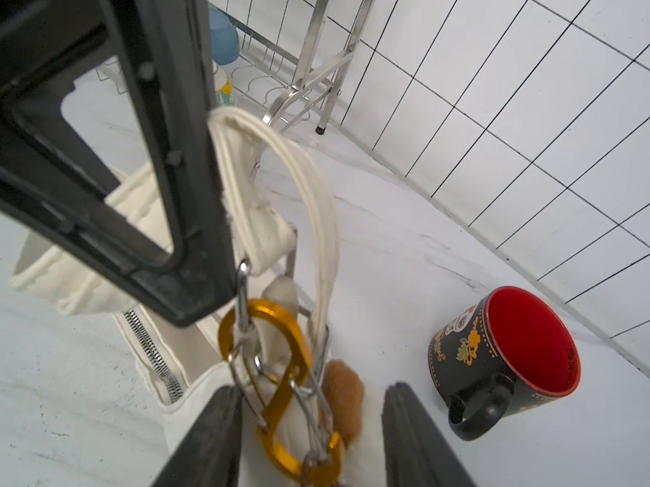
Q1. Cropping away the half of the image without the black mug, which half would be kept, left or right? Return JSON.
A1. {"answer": "right"}

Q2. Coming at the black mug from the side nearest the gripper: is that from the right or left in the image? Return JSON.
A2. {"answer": "left"}

